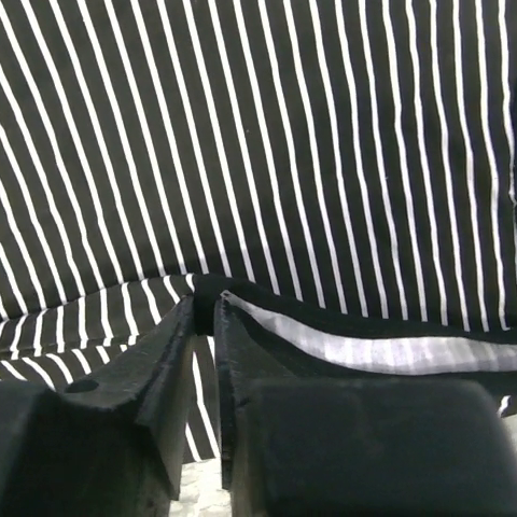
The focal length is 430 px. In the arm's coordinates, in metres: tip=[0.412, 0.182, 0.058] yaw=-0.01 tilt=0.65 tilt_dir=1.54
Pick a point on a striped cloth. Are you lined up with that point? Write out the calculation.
Striped cloth: pixel (67, 153)
Where the gripper would land, going straight down: (204, 294)
Offset right in the image: about -0.057 m
Offset up in the image: about 0.053 m
Image right, in the arm's axes = (cos(yaw), sin(yaw)) = (cos(-0.01), sin(-0.01)) = (1.000, -0.010)
Image up, in the arm's axes = (-sin(yaw), cos(yaw)) = (0.010, 1.000)
Move = offset right * image right + offset up * image up = -0.057 * (1.000, -0.010) + 0.053 * (0.010, 1.000) = (-0.056, 0.054) m
Target = tip + move = (0.412, 0.182) + (-0.056, 0.054) = (0.356, 0.236) m
Distance to move = sqrt((-0.056)^2 + 0.054^2) = 0.078 m
Lined up (within 0.02 m)? 0.078 >= 0.02, so no
